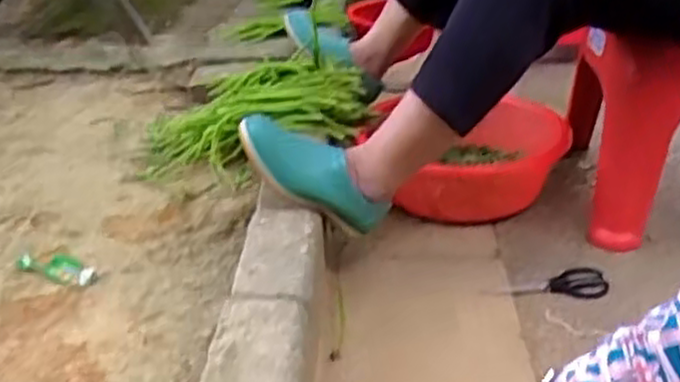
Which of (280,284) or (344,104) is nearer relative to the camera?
(280,284)

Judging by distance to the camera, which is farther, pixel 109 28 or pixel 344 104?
pixel 109 28

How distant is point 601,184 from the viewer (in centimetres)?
112.2

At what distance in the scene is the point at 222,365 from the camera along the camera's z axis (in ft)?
2.353

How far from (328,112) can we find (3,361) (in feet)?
2.043

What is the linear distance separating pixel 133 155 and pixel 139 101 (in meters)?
0.275

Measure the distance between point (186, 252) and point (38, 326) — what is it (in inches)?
8.41

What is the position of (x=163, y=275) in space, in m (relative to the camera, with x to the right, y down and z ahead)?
(-0.230, 0.110, 1.001)

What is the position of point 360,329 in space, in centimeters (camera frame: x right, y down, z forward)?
(2.6, 17.7, 99.1)

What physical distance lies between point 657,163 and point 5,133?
117.4 centimetres

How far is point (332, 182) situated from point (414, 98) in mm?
153

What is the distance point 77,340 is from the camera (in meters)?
0.891

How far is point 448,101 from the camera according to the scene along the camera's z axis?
0.985 m

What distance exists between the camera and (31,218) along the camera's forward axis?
1164 millimetres

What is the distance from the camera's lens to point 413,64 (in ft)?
6.299

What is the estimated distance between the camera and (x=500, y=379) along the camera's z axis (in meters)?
0.916

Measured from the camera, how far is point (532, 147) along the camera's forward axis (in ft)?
4.860

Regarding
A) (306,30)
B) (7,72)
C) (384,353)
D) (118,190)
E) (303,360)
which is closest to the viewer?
(303,360)

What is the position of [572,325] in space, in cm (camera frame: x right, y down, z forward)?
(29.6, 17.1, 98.6)

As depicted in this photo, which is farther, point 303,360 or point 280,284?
point 280,284

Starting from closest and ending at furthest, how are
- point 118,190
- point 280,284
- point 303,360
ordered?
1. point 303,360
2. point 280,284
3. point 118,190

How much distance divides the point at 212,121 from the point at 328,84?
0.209 m

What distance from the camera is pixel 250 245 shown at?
35.36 inches
